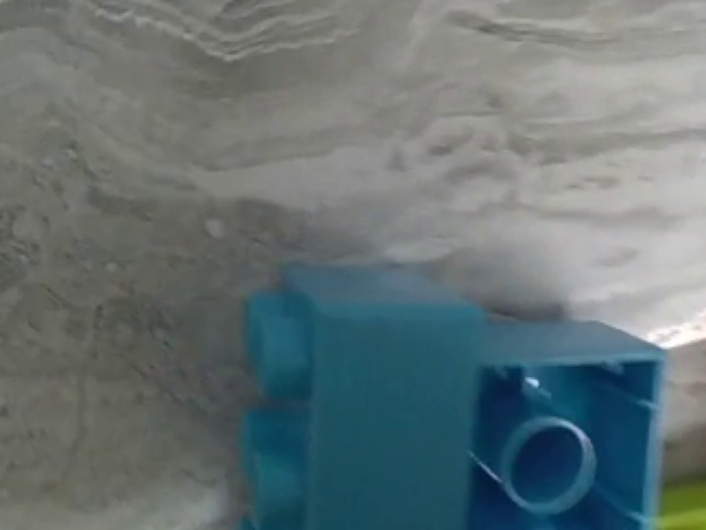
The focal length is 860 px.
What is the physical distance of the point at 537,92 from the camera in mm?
127

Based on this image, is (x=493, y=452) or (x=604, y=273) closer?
(x=493, y=452)

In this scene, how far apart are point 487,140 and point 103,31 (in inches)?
2.18

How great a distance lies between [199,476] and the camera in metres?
0.125

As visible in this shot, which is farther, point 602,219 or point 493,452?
point 602,219

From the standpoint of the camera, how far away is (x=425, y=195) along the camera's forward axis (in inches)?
4.95

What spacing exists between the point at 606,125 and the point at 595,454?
50mm

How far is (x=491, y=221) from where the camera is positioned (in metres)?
0.129

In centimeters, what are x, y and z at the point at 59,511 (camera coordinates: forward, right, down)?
(12.1, -4.1, 3.5)

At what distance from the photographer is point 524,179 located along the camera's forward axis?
0.129m

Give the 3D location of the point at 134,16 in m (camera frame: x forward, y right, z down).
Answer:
(0.113, -0.029, -0.032)

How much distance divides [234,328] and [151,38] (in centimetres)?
4.1

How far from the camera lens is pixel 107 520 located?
0.402 feet

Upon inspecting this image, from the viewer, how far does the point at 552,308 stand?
133mm

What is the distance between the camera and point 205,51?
11.6 centimetres

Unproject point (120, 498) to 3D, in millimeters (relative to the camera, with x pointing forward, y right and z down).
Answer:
(123, -33, 33)

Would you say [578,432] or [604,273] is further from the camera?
[604,273]

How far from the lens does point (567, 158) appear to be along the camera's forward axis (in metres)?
0.130

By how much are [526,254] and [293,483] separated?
53 mm

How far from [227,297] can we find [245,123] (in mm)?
24

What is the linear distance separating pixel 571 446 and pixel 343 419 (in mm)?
36
